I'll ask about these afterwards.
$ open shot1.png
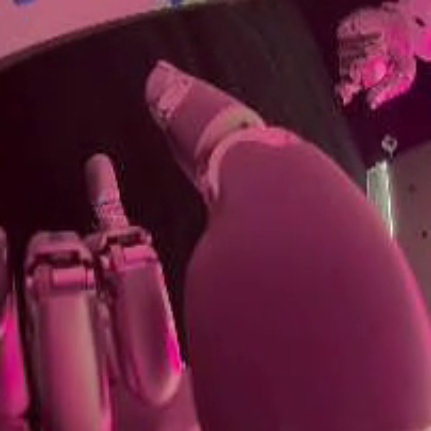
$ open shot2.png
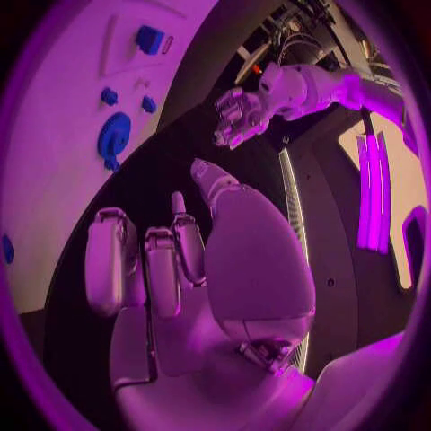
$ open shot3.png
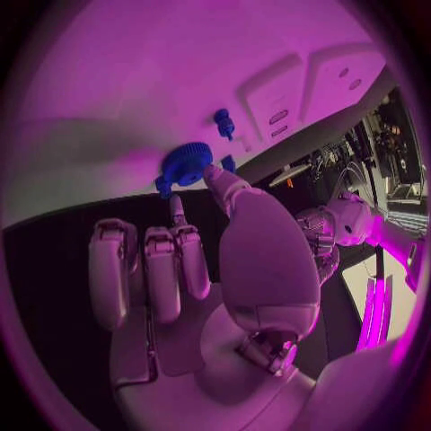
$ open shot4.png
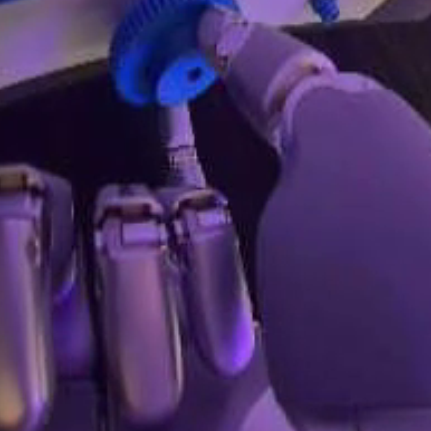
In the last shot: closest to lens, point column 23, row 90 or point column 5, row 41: Point column 5, row 41
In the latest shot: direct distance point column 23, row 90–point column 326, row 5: 0.21 meters
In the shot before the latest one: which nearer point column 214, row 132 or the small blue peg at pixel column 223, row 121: The small blue peg at pixel column 223, row 121
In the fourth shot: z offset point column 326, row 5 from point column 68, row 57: 0.06 meters
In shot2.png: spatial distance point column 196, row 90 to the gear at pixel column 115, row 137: 0.35 meters
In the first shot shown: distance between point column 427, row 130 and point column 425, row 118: 0.11 meters
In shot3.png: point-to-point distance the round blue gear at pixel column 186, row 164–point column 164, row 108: 0.06 meters
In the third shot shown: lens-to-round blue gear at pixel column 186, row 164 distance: 0.12 meters
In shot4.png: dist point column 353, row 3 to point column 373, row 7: 0.07 meters
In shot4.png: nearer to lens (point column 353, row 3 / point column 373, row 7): Point column 353, row 3
